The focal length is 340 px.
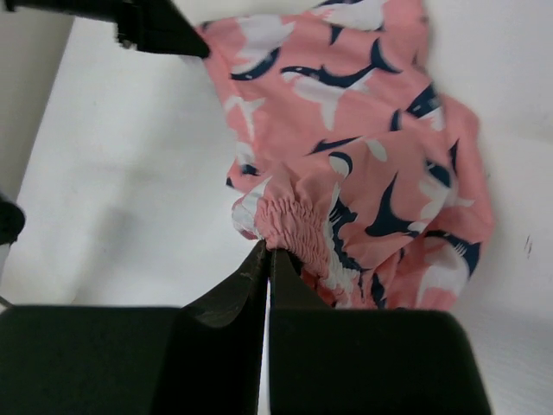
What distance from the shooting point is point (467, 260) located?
0.287 m

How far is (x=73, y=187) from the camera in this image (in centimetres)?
62.1

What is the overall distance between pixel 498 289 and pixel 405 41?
267 millimetres

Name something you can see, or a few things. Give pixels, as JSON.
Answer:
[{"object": "shorts", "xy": [364, 146]}]

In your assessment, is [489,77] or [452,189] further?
[489,77]

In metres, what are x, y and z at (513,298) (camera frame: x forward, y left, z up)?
(0.312, -0.213, -0.087)

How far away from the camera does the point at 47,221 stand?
637 millimetres

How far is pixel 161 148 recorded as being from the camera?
1.765ft

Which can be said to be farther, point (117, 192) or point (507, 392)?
point (117, 192)

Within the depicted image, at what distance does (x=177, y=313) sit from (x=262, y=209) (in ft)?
0.362

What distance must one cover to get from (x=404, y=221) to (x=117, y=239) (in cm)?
46.4

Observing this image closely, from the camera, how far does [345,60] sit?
371 millimetres

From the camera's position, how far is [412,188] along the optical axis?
27.6 centimetres

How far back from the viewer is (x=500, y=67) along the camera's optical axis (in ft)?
1.141

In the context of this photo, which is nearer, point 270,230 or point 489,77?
point 270,230

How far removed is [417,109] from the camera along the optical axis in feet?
1.083

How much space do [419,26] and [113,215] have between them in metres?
0.518

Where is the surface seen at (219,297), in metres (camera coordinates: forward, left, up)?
(0.085, 0.016, -0.023)
